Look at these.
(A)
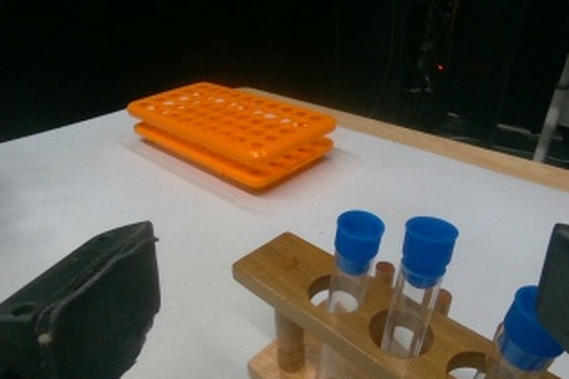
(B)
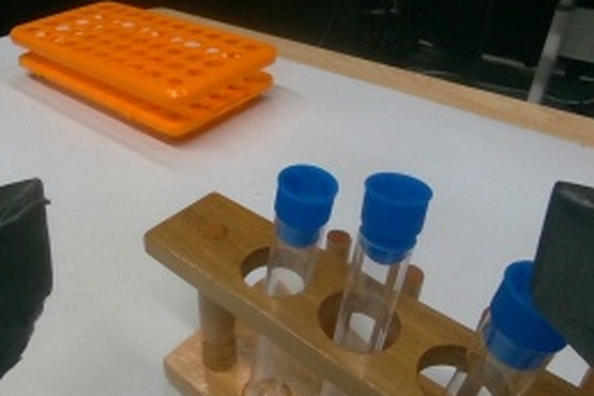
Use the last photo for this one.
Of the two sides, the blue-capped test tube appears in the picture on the right.
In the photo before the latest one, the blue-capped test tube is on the right.
